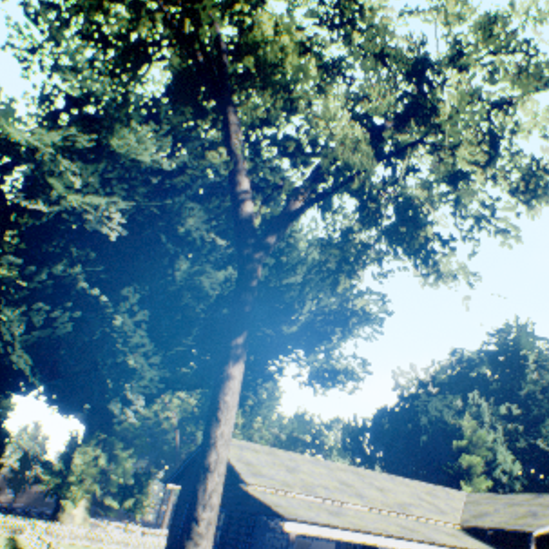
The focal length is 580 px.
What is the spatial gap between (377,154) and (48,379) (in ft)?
121

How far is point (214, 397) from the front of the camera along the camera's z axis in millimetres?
11416

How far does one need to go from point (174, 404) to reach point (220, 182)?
41246 mm

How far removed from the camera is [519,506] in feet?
80.8

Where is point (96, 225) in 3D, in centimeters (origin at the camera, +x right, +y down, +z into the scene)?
(-1128, -299, 4224)

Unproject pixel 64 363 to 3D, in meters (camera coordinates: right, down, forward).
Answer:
(-15.23, 6.97, 47.01)

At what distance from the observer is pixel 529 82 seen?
1657cm

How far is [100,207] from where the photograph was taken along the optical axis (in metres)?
43.3

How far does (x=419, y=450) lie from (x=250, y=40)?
169 feet

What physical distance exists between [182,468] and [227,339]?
20.2 metres

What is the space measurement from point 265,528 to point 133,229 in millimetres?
31679

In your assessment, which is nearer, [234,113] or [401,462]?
[234,113]

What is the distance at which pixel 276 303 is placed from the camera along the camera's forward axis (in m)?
52.5

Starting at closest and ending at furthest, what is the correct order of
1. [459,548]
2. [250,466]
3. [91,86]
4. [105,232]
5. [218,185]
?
[459,548]
[250,466]
[105,232]
[91,86]
[218,185]

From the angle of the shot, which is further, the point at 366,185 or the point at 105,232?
the point at 105,232

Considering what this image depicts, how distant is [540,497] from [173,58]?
24.3 m

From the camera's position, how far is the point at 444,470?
4811 cm

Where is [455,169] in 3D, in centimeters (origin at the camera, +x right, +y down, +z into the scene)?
(461, -262, 1429)

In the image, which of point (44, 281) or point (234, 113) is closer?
point (234, 113)

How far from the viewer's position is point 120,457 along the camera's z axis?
249 ft

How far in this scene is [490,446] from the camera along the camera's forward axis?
5186 centimetres

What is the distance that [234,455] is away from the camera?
79.7ft

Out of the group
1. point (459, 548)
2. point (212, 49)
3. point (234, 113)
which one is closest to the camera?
point (234, 113)
